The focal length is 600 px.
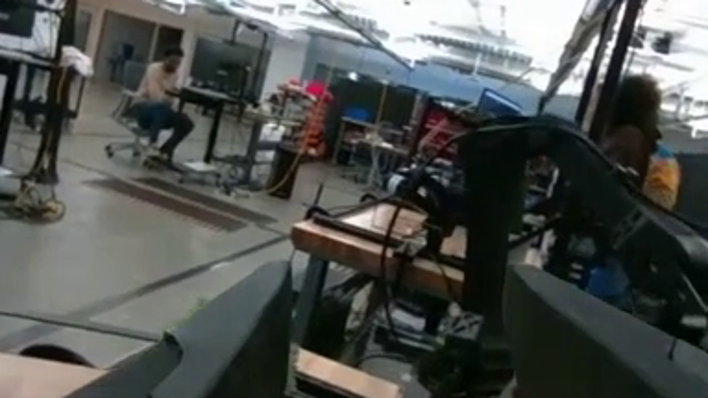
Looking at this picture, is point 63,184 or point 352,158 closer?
point 63,184

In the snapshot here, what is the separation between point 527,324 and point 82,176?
536.1 centimetres

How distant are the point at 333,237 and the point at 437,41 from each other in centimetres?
371.9

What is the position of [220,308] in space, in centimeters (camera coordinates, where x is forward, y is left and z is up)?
(8.3, 1.8, -1.5)

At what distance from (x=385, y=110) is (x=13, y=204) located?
301.9 cm

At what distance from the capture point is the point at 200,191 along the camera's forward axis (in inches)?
209.80

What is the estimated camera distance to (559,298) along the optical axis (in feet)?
0.286

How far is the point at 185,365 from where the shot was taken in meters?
0.066

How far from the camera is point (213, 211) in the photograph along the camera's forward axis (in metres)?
4.844

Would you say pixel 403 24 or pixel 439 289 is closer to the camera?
pixel 439 289

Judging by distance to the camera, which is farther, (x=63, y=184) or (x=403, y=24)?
(x=403, y=24)

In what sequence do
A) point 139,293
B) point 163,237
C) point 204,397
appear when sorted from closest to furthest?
1. point 204,397
2. point 139,293
3. point 163,237

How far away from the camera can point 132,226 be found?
3996mm

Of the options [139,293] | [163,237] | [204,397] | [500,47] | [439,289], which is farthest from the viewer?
[500,47]

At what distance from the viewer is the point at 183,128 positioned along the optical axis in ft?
17.861

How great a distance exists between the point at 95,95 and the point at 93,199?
1.641 m

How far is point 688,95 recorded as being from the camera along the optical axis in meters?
4.730

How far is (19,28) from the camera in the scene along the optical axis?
3779mm

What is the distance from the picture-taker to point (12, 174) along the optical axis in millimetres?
3904

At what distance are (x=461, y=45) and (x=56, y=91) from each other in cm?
317.9

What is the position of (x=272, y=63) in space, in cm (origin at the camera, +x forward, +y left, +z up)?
(550.3, 75.1, 124.5)

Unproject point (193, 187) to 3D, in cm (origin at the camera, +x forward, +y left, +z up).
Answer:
(538.8, 144.7, 10.1)

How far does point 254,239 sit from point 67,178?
1656 millimetres
